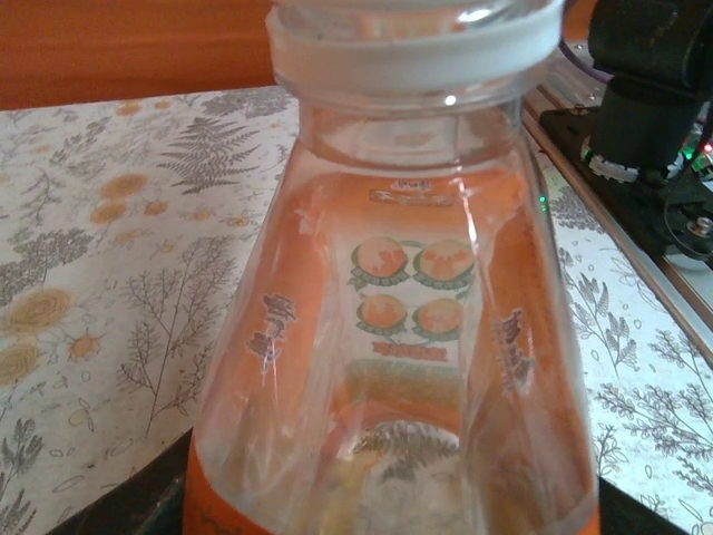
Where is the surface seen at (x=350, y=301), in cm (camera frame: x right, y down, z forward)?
(-0.4, 2.1, 25.9)

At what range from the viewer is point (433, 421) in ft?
0.67

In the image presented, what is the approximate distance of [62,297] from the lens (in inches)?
11.32

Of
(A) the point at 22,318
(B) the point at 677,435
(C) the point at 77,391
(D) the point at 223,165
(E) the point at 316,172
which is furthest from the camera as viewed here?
(D) the point at 223,165

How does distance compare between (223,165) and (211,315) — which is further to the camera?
(223,165)

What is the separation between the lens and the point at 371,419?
0.20 m

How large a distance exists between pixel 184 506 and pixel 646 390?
0.755 ft

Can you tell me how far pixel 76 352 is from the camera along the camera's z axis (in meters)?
0.25

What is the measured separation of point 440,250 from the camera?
0.28m

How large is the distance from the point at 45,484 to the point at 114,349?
7.5 cm

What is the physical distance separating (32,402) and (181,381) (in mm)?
79

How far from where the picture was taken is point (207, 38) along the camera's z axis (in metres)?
0.53

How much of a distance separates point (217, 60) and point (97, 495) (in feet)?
1.67

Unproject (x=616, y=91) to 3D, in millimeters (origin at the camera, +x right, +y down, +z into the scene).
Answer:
(181, -122, 301)

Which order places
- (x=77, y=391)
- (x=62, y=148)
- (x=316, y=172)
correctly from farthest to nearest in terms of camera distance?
(x=62, y=148) > (x=316, y=172) > (x=77, y=391)

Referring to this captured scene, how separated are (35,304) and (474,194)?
314 mm

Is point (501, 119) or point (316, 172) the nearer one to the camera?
point (316, 172)

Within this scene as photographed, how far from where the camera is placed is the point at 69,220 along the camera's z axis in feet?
1.15

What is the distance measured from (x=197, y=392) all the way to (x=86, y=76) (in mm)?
518

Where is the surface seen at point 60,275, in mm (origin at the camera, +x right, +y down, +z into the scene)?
(-208, 7, 302)

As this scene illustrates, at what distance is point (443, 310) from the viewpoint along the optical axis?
0.25 metres

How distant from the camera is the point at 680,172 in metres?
0.31

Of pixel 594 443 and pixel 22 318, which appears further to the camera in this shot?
pixel 22 318
